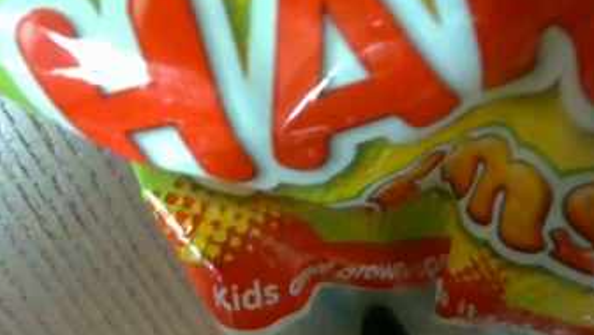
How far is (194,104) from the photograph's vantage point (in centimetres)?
6.4

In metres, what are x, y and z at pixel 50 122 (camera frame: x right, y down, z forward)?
(-0.042, -0.008, 0.098)

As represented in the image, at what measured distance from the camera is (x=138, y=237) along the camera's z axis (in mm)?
109

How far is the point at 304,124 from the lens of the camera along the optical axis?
0.208ft

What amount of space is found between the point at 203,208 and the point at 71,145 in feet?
0.133

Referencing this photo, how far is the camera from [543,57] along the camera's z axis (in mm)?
61

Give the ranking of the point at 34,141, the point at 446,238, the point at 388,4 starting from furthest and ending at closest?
the point at 34,141 → the point at 446,238 → the point at 388,4

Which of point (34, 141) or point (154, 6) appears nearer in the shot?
point (154, 6)

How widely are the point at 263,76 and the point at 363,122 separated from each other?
0.012m

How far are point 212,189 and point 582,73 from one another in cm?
4.5

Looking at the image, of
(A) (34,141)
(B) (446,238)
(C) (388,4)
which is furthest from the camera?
(A) (34,141)

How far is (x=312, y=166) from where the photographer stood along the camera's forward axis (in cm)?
6.6

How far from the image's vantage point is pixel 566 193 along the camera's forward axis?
2.74 inches

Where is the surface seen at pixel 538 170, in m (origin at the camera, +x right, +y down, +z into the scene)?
(0.029, 0.000, 0.069)

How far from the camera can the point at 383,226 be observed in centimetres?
7.7

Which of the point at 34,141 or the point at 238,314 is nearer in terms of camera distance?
the point at 238,314

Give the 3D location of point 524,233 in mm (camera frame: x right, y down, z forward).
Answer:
(30, 9, 74)

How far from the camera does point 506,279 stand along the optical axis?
0.257ft

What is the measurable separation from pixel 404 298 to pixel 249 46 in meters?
0.043

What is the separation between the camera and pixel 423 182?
7.3 cm

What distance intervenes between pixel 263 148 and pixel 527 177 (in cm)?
3.3

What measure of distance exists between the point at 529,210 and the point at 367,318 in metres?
0.028
